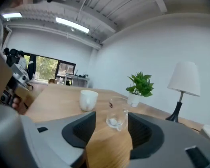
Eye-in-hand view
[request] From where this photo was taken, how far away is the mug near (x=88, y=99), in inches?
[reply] About 9.3 inches
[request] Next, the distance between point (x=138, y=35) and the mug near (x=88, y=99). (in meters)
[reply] About 1.821 meters
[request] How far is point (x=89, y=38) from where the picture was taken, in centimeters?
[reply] About 276.0 centimeters
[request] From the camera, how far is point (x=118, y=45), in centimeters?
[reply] About 173.7 centimeters
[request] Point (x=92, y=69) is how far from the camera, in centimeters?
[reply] About 312.4 centimeters
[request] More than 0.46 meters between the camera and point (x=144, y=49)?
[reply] Yes
